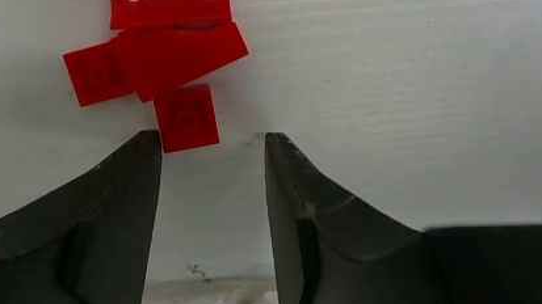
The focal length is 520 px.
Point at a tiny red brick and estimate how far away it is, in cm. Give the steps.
Position in the image: (97, 79)
Endpoints: (88, 47), (106, 99)
Size in pixels = sqrt((106 - 88)**2 + (99 - 47)**2) = 55 px
Actual size ~ 1.6 cm
Distance from the camera = focal length * actual size / size in pixels = 520 * 1.6 / 55 = 15.1 cm
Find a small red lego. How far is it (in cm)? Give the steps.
Position in the image: (185, 112)
Endpoints: (180, 90), (193, 149)
Size in pixels = sqrt((193 - 180)**2 + (149 - 90)**2) = 60 px
Actual size ~ 1.8 cm
Distance from the camera = focal length * actual size / size in pixels = 520 * 1.8 / 60 = 15.6 cm
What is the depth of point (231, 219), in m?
0.162
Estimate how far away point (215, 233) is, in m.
0.163
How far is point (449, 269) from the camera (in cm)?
3.5
